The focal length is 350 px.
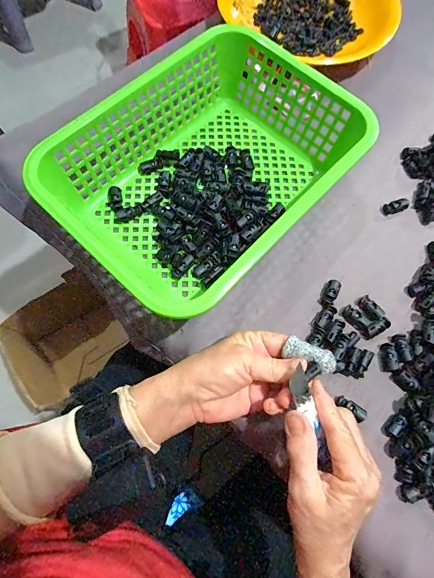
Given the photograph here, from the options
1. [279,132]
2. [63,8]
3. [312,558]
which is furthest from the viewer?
[63,8]

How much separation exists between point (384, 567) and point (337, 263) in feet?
0.917

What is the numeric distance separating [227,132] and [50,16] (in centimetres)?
111.7

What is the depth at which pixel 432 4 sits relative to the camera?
21.00 inches

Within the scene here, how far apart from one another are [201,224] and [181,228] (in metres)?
0.021

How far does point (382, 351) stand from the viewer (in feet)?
1.130

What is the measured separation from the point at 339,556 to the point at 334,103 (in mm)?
407

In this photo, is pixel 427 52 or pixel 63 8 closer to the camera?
pixel 427 52

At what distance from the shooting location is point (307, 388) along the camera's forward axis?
0.274 metres

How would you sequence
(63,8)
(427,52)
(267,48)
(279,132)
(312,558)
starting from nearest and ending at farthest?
(312,558) < (267,48) < (279,132) < (427,52) < (63,8)

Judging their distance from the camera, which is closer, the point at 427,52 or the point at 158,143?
the point at 158,143

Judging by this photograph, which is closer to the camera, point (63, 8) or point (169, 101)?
point (169, 101)

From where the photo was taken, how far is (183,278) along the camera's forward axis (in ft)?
1.171

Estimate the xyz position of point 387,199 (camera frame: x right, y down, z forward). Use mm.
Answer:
(200, -105, 407)

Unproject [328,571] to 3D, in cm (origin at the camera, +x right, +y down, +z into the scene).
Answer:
(7.9, 20.1, 24.5)

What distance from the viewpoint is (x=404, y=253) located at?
38.6 centimetres

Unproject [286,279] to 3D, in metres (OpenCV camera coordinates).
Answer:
(0.074, -0.010, 0.368)

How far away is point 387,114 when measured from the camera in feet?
1.482

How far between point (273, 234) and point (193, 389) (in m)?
0.145

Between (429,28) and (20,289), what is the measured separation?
0.993 metres

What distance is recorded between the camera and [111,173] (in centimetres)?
38.2

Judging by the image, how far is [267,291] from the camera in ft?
1.186

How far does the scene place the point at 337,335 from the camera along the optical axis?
1.111 ft
